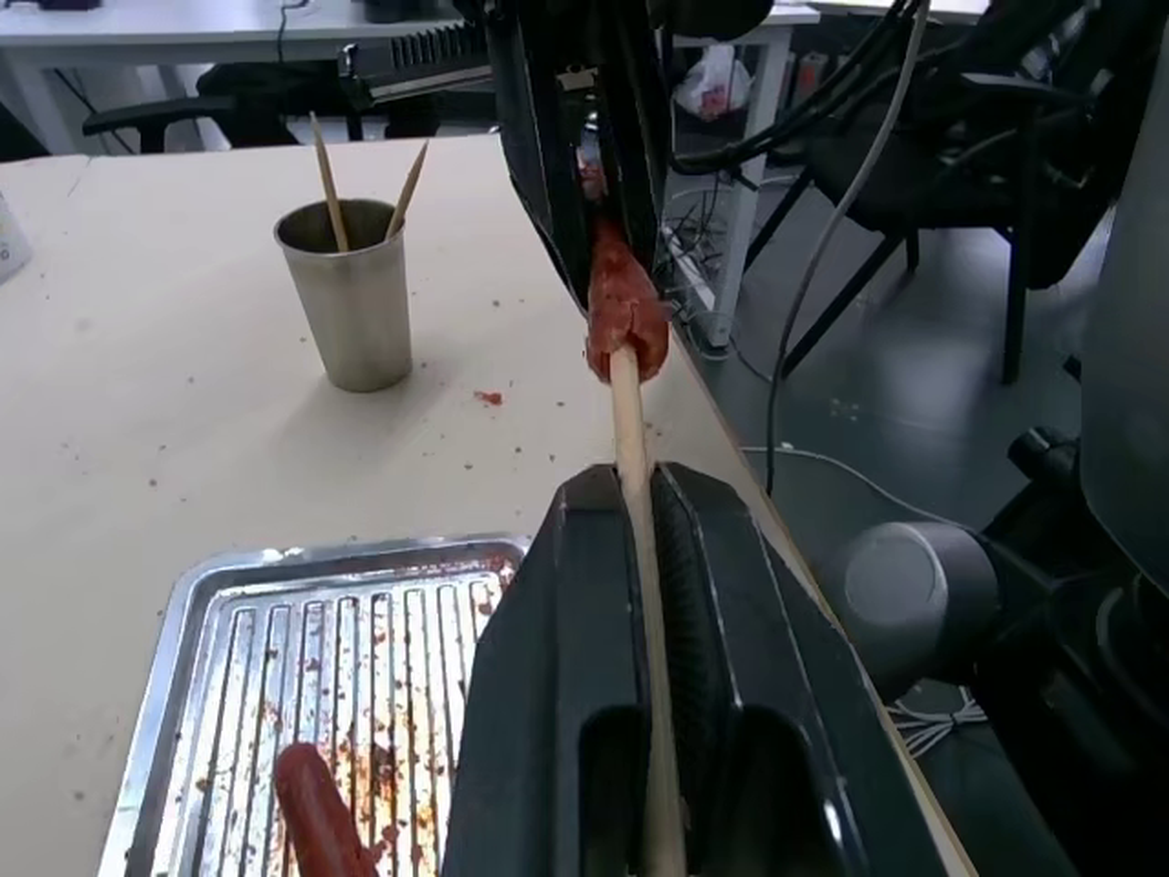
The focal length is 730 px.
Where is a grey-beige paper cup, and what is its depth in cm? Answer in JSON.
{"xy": [353, 295], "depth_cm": 35.8}
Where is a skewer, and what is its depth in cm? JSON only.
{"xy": [627, 413], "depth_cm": 10.5}
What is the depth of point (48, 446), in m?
0.36
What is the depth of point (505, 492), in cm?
34.1
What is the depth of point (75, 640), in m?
0.27
